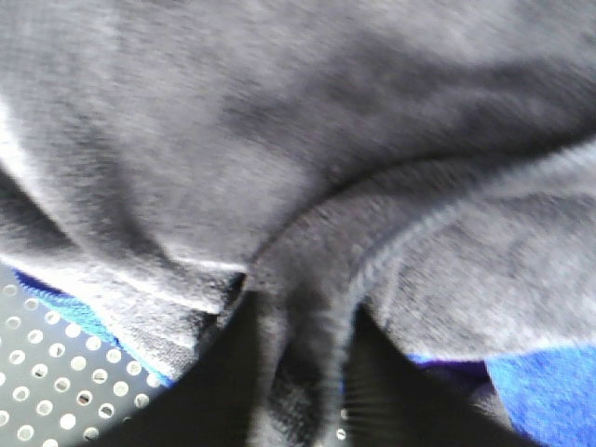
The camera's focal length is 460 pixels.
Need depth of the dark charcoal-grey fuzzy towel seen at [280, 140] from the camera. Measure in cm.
around 10.2 cm
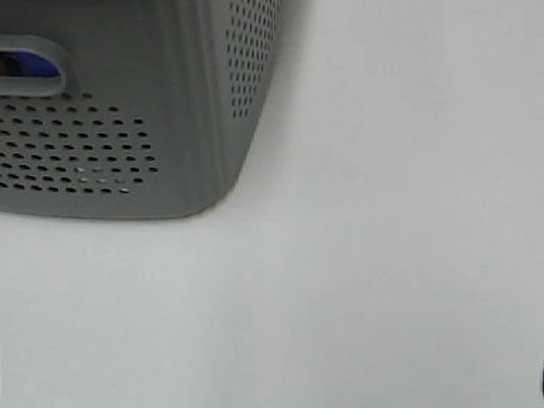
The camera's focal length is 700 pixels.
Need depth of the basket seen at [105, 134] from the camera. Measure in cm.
around 36.4 cm
